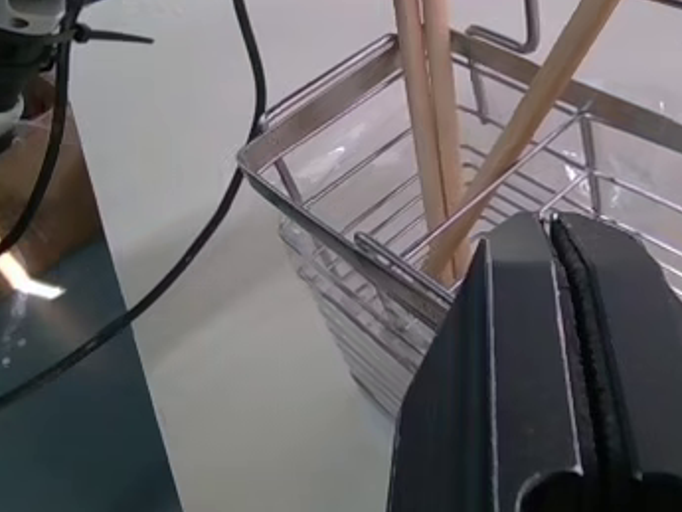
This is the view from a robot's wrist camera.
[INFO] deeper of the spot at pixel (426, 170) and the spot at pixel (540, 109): the spot at pixel (426, 170)
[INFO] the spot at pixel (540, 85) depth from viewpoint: 18.9 centimeters
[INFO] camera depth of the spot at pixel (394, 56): 24.2 centimeters
